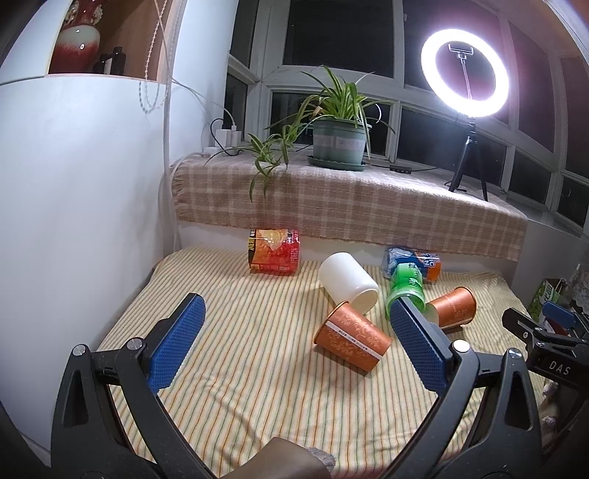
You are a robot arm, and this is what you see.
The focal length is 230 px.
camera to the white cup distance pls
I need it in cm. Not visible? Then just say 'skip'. 33.2 cm
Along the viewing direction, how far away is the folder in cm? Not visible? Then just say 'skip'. skip
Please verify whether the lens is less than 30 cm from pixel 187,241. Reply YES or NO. NO
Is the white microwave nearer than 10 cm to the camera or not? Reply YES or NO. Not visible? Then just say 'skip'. skip
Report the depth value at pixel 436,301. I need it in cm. 30.0 cm
